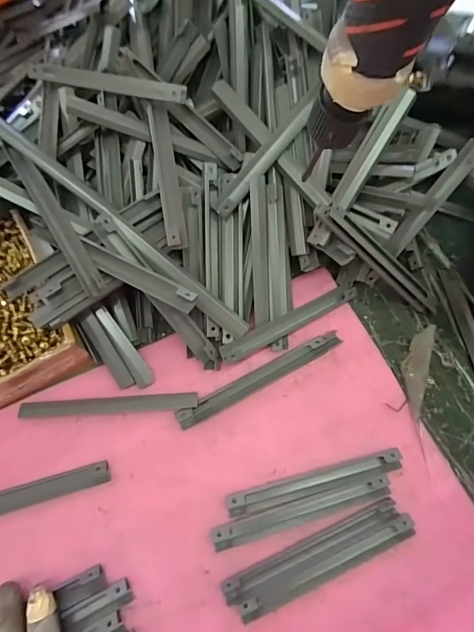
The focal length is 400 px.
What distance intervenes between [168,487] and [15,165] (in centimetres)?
28.7

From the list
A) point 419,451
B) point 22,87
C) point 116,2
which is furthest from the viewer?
point 22,87

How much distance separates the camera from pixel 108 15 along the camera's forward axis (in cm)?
36.6

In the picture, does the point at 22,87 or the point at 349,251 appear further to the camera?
the point at 22,87

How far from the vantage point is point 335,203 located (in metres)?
0.34

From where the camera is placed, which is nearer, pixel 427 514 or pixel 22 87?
pixel 427 514

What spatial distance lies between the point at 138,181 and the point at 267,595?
13.69 inches

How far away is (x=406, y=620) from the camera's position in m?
0.29

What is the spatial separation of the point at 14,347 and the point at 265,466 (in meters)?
0.23

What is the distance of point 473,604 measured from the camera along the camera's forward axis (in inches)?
11.57

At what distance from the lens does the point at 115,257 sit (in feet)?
1.06

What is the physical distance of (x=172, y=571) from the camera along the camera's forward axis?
30.6 centimetres

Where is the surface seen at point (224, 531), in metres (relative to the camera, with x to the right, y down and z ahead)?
(-0.010, 0.167, 0.310)

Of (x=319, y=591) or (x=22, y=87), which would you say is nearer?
(x=319, y=591)

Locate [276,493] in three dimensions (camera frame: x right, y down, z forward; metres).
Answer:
(0.033, 0.146, 0.329)

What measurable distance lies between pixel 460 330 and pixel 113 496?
34.5 centimetres

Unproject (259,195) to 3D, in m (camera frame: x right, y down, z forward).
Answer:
(0.020, -0.104, 0.347)

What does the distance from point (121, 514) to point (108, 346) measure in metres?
0.14

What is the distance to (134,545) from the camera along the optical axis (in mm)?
313

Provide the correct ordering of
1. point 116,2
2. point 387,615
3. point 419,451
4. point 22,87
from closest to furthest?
point 387,615 → point 419,451 → point 116,2 → point 22,87

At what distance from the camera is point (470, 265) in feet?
1.36

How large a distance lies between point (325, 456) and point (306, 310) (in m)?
0.13

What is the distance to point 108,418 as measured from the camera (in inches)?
13.76
